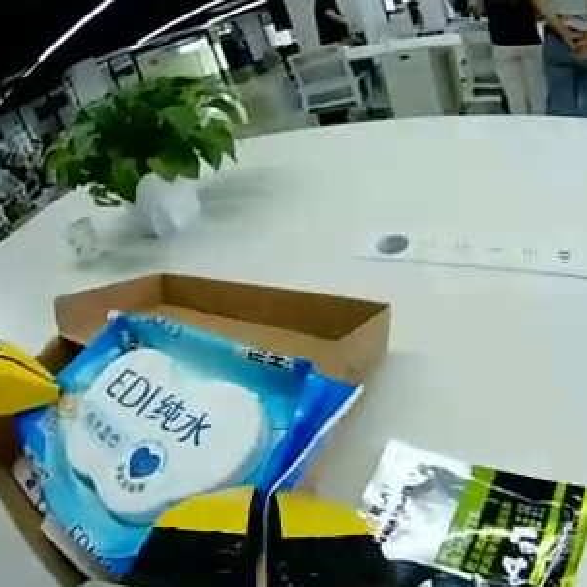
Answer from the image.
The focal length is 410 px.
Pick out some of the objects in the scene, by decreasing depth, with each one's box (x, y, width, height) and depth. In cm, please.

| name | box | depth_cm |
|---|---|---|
| gray office chair | [291, 46, 75, 78] | 294.1 |
| gray office chair | [459, 21, 45, 93] | 233.2 |
| green potted plant | [46, 77, 200, 159] | 63.4 |
| blue wet wipes pack | [17, 314, 343, 263] | 16.4 |

